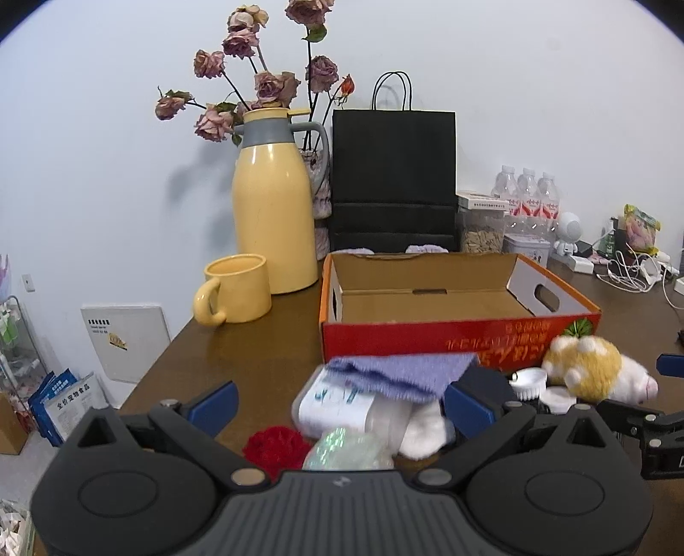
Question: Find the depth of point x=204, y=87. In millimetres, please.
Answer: 602

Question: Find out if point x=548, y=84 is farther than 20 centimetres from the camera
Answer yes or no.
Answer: yes

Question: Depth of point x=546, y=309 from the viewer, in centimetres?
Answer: 39.4

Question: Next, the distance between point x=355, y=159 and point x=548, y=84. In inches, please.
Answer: 23.1

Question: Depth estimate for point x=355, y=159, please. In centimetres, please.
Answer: 59.0

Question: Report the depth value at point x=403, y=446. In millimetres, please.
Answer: 233

